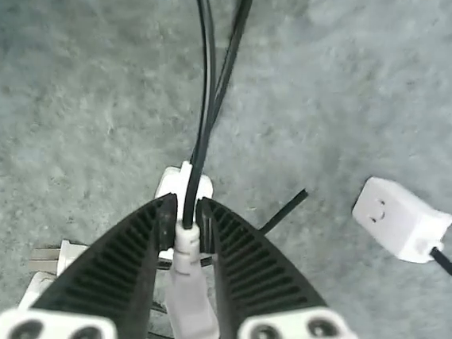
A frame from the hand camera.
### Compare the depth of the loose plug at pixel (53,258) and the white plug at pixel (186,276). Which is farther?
The loose plug.

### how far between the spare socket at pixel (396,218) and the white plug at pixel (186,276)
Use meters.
Approximately 0.129 m.

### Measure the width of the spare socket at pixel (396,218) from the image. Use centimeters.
Approximately 3.4 cm.

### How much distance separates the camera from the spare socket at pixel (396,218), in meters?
Approximately 0.195 m.

